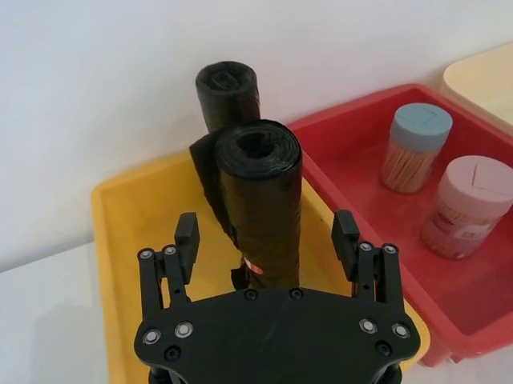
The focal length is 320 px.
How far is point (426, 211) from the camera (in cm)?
32.9
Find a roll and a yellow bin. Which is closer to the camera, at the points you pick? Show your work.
Roll: pixel (259, 156), depth: about 16.1 cm
Yellow bin: pixel (138, 206), depth: about 32.6 cm
Comparison: 16.1 < 32.6
Answer: roll
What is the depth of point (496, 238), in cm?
29.9
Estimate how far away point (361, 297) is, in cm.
13.1
